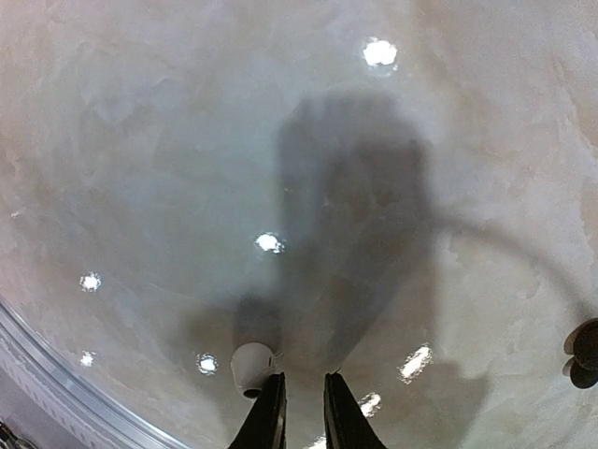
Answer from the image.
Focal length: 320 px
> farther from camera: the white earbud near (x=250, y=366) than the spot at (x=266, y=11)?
Yep.
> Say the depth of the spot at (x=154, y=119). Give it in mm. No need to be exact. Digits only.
84
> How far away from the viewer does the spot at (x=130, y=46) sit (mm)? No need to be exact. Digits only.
78
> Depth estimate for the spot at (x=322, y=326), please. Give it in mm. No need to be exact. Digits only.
94
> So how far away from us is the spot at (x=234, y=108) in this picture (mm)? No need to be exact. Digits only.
79
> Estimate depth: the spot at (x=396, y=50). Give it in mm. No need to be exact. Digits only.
66
